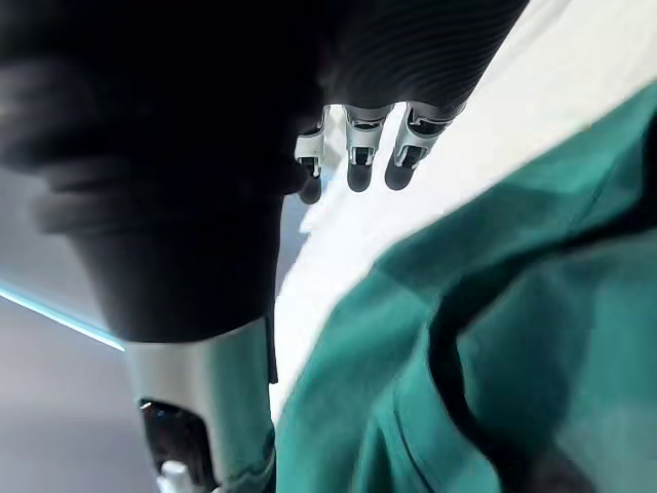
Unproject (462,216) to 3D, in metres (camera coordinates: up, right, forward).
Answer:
(0.024, 0.076, 0.166)

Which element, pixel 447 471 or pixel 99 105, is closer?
pixel 99 105

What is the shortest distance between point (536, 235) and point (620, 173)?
0.038 meters

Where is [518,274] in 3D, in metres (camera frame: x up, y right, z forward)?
(-0.006, 0.087, 0.136)

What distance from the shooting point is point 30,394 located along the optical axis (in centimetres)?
97.4

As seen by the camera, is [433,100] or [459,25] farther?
[433,100]

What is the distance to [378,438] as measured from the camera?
119mm

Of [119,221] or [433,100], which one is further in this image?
[433,100]

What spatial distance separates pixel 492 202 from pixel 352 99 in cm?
11.2

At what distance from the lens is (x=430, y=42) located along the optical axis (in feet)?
0.214

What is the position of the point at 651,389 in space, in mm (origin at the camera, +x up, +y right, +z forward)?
(-37, 94, 86)

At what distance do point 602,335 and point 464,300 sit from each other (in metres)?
0.045

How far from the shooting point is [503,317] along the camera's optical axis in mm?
126

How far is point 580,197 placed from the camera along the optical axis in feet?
0.454

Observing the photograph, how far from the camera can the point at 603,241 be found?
12.3 centimetres

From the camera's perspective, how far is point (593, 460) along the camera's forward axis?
9.2 centimetres

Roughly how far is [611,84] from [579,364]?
0.436 feet

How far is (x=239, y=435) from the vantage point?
0.065 meters

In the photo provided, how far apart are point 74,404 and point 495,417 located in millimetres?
1308

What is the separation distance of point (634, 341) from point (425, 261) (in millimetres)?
89

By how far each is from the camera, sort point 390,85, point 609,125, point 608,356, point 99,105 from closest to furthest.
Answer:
point 99,105 → point 390,85 → point 608,356 → point 609,125

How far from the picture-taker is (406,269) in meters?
0.176

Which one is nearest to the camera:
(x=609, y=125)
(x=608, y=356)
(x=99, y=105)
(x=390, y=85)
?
(x=99, y=105)
